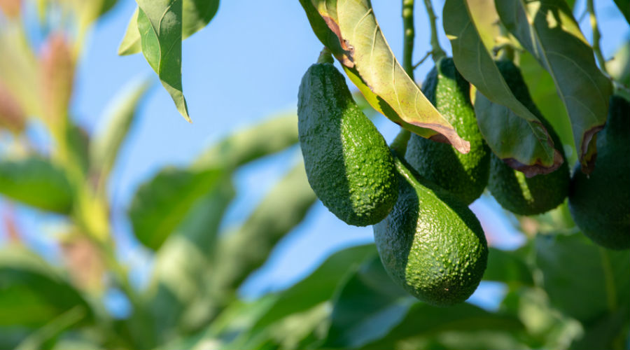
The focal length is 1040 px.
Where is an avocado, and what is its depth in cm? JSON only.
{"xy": [344, 150], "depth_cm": 63.4}
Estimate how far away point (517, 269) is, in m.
0.934
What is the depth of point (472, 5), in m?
0.681
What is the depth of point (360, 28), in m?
0.633
